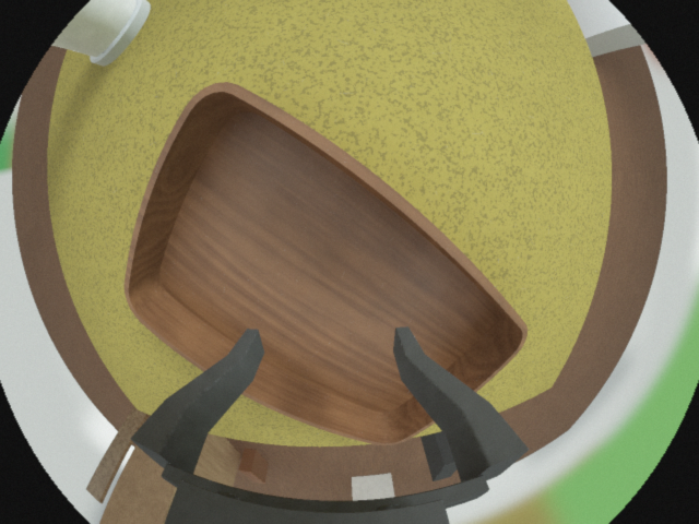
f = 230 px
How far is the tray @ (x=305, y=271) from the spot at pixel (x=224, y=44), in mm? 193 millimetres.
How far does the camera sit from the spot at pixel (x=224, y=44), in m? 0.098 metres.
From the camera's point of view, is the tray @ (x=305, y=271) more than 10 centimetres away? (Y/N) Y.
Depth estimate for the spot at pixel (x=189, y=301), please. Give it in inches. 6.4 inches.
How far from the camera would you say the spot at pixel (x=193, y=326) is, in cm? 15.6 centimetres.
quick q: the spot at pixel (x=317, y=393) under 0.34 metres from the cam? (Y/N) Y.
